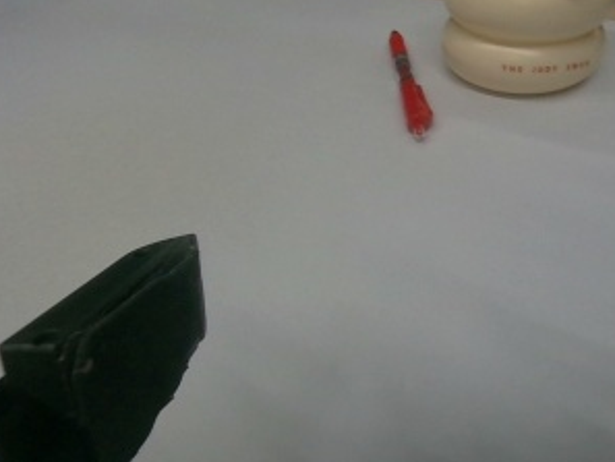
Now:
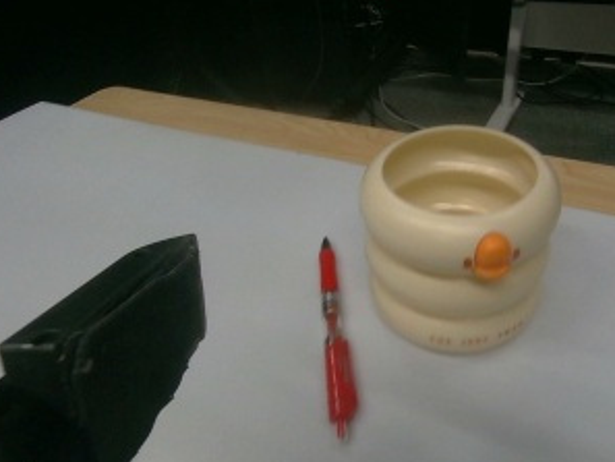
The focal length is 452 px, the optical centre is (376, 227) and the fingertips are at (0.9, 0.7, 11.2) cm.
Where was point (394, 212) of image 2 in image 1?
out of view
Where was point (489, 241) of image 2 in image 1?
out of view
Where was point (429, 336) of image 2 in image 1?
[501, 65]
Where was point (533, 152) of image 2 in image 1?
out of view
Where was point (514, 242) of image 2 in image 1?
out of view
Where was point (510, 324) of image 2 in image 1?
[578, 59]
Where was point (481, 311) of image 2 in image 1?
[551, 36]
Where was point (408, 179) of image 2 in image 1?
out of view
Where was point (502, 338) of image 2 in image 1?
[569, 74]
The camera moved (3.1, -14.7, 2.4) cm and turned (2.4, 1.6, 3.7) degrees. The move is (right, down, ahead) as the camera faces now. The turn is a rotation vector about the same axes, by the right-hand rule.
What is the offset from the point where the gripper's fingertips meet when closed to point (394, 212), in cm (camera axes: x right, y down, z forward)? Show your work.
Same point in image 1: out of view, so can't triangulate
Estimated depth ≈ 21.2 cm
Right of the camera = (x − centre x) × depth / focal length = (394 − 376) × 21.2 / 452 = 0.8 cm
Down from the camera = (y − centre y) × depth / focal length = (212 − 227) × 21.2 / 452 = -0.7 cm
Offset = (right, down, depth) − fingertips = (0.8, -0.7, 21.2) − (0.9, 0.7, 11.2) = (-0.1, -1.4, 10.0) cm
Would the fingertips close on that exact spot? no
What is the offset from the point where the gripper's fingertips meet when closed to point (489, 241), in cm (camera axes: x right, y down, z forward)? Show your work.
Same point in image 1: out of view, so can't triangulate
Estimated depth ≈ 19.6 cm
Right of the camera = (x − centre x) × depth / focal length = (489 − 376) × 19.6 / 452 = 4.9 cm
Down from the camera = (y − centre y) × depth / focal length = (241 − 227) × 19.6 / 452 = 0.6 cm
Offset = (right, down, depth) − fingertips = (4.9, 0.6, 19.6) − (0.9, 0.7, 11.2) = (4.0, -0.1, 8.4) cm
Would the fingertips close on that exact spot? no
